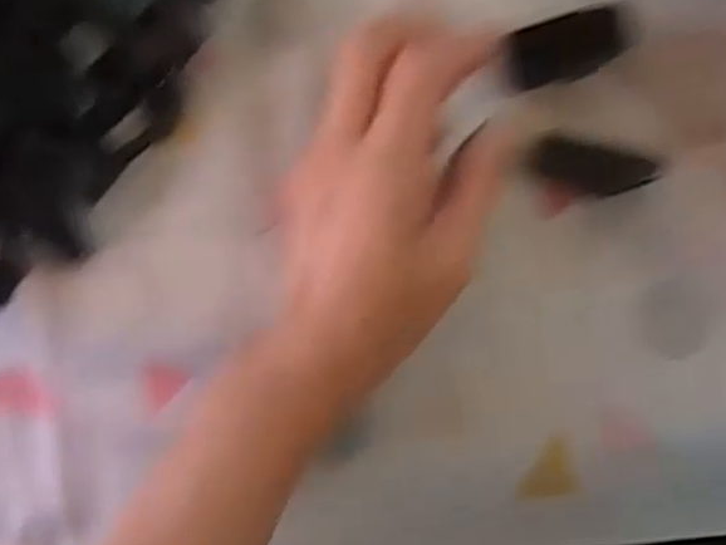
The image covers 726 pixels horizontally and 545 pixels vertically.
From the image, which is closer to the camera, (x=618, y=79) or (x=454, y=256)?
(x=454, y=256)

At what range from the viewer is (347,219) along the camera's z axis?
0.985 feet

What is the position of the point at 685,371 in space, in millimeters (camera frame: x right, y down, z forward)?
(133, 41, 347)

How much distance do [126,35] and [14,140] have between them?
0.067 meters

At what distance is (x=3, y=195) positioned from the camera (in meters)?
0.370

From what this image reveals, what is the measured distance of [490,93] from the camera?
350 millimetres

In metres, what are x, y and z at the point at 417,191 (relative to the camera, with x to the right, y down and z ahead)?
(0.019, -0.029, 0.305)

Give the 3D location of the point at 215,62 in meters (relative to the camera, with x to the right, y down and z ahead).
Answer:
(-0.065, -0.092, 0.376)

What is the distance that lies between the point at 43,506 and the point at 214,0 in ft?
0.781

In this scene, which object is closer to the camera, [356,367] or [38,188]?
[356,367]

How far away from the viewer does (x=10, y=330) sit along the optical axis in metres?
0.369

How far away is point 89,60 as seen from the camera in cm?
37.7

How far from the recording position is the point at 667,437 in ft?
1.141

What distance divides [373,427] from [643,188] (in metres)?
0.146

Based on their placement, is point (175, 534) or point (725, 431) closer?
point (175, 534)

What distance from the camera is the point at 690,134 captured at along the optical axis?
1.138 ft

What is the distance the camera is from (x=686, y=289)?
347 millimetres

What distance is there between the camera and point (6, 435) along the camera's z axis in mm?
369

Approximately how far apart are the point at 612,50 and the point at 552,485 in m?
0.180

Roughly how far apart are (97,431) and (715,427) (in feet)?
0.867
